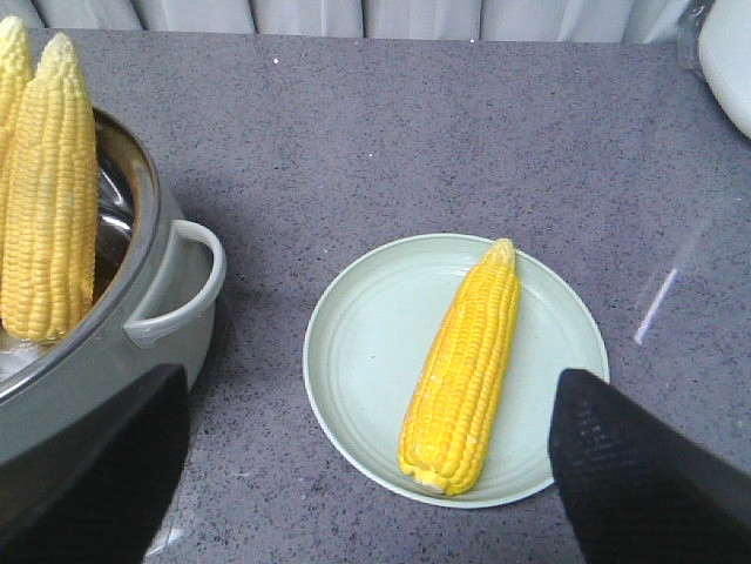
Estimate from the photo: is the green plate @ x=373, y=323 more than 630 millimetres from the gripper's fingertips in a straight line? No.
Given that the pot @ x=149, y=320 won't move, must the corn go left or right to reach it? Left.
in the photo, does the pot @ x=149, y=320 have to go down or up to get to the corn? Down.
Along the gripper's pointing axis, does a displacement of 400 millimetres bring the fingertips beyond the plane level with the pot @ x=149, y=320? Yes.
